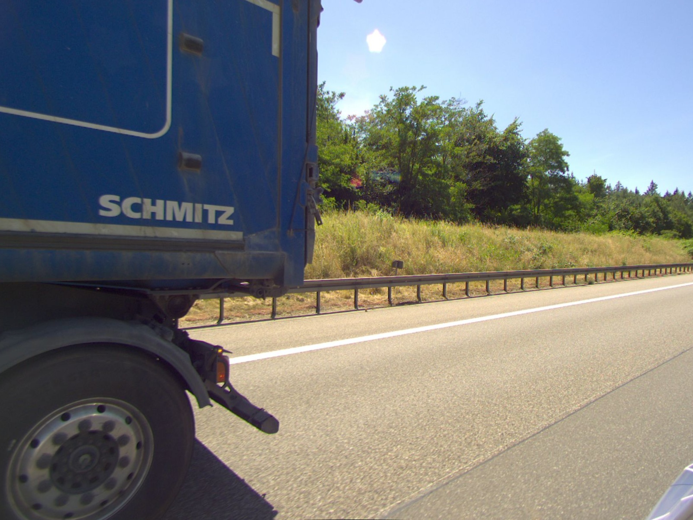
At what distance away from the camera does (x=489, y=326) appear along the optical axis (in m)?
8.86

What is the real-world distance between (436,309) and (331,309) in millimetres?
2815

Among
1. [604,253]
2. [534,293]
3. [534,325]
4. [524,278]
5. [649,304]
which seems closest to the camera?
[534,325]

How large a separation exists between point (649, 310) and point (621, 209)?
58263 millimetres

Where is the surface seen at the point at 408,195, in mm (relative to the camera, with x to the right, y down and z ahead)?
(4954, -4931, 34059)

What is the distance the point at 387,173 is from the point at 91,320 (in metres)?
34.6

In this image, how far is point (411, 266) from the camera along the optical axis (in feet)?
53.4

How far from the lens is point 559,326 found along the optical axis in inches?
341

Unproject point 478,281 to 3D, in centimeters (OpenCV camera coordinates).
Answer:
(538, 85, 1733)

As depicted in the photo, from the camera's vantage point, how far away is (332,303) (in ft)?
39.0

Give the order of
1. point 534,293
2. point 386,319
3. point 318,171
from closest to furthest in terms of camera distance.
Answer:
point 386,319
point 534,293
point 318,171

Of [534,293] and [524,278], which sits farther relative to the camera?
[524,278]

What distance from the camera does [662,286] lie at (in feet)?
62.6

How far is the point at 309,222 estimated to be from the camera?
1590 cm

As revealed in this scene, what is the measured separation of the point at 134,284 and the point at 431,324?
7.68 metres

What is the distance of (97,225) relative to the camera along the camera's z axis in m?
1.95

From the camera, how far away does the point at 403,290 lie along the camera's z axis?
14.2 meters

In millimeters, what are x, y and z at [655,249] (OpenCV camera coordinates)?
(28966, -934, 39743)

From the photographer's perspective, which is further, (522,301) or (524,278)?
(524,278)

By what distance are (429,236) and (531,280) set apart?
5.08 metres

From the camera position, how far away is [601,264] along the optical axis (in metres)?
27.6

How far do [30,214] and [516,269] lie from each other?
21392mm

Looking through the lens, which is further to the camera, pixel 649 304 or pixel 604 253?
pixel 604 253
